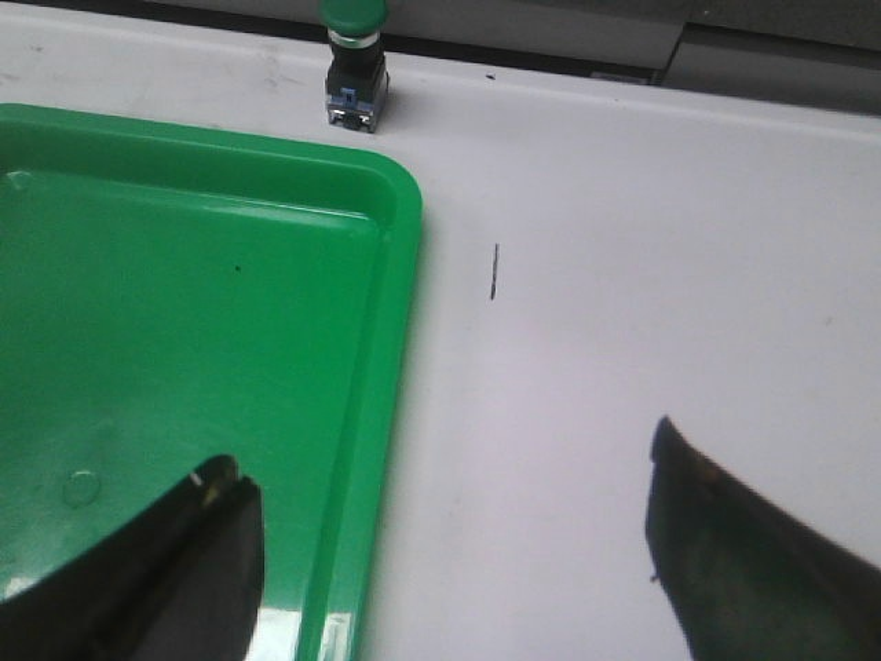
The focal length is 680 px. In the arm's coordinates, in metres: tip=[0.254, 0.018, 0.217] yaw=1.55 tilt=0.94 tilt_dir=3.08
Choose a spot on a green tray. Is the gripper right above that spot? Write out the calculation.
Green tray: at (207, 285)
Going straight down, the gripper lands at: (430, 652)
Error right in the picture ≈ -0.117 m
Error up in the picture ≈ 0.173 m
Picture right, in the arm's axes = (cos(yaw), sin(yaw)) = (cos(1.55), sin(1.55)) = (0.021, 1.000)
Picture up, in the arm's axes = (-sin(yaw), cos(yaw)) = (-1.000, 0.021)
Move = error right * picture right + error up * picture up = -0.117 * (0.021, 1.000) + 0.173 * (-1.000, 0.021) = (-0.175, -0.113) m
New position = tip + move = (0.254, 0.018) + (-0.175, -0.113) = (0.079, -0.095) m
Distance to move = sqrt((-0.175)^2 + (-0.113)^2) = 0.208 m
Lined up (within 0.02 m)? 0.208 >= 0.02, so no
